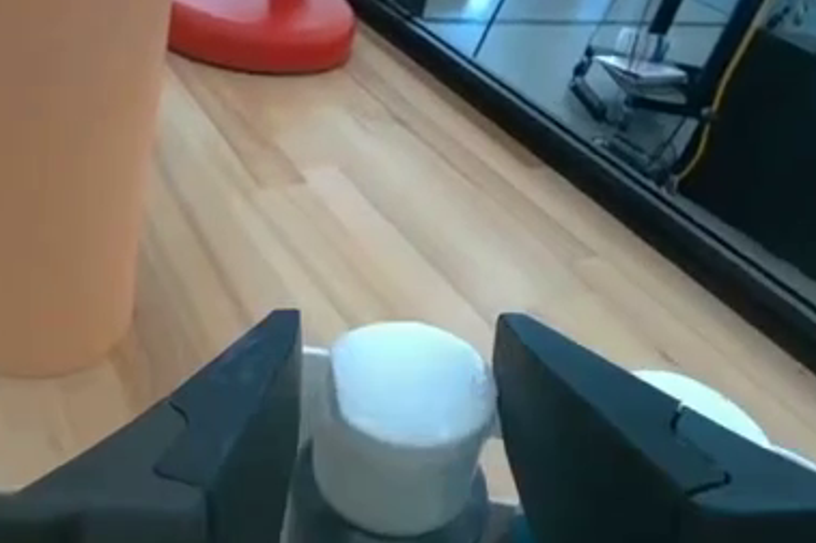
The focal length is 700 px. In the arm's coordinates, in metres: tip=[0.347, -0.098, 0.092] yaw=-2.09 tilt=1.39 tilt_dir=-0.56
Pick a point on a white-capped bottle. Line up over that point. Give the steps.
White-capped bottle: pixel (401, 416)
Spot straight below the gripper: (410, 389)
Gap right in the image ≈ -0.003 m
Gap up in the image ≈ -0.010 m
Image right, in the arm's axes = (cos(yaw), sin(yaw)) = (cos(-2.09), sin(-2.09)) = (-0.496, -0.868)
Image up, in the arm's axes = (-sin(yaw), cos(yaw)) = (0.868, -0.496)
Move = gap right × image right + gap up × image up = -0.003 × (-0.496, -0.868) + (-0.010) × (0.868, -0.496) = (-0.007, 0.008) m
Goal = tip + move = (0.347, -0.098) + (-0.007, 0.008) = (0.340, -0.090) m
Distance to move = √((-0.007)² + 0.008²) = 0.011 m
Lined up already (within 0.02 m)? 0.011 < 0.02, so yes
